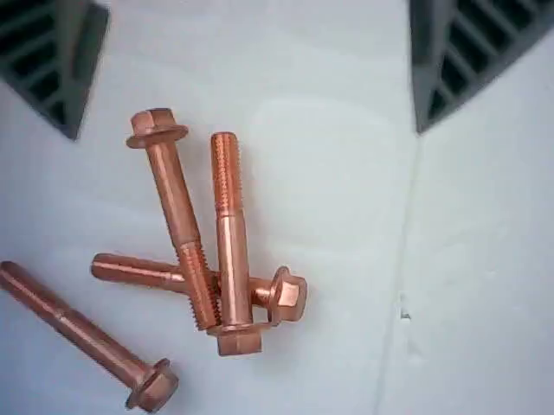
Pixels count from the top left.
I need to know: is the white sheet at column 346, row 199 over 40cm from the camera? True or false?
false

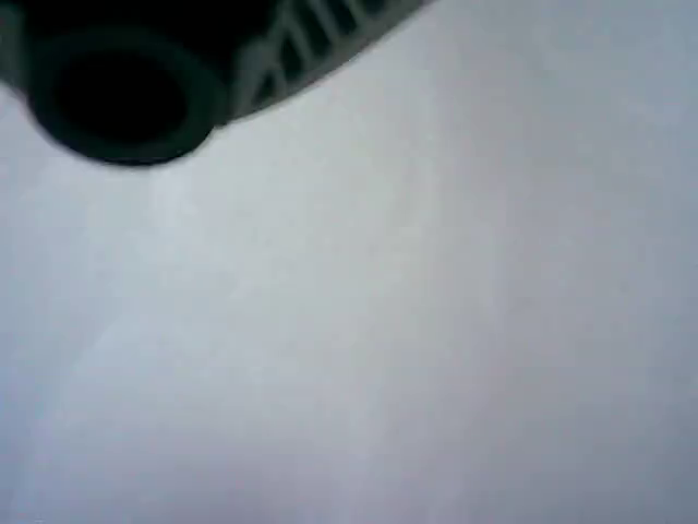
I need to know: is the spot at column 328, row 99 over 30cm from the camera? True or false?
false

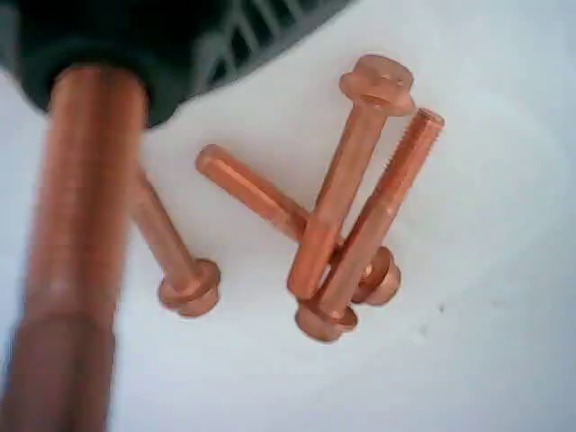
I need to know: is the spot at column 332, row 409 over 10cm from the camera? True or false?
true

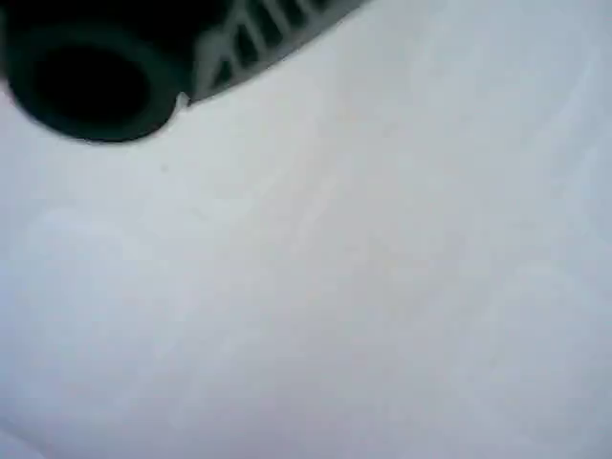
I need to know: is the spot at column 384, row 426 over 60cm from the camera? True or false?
false

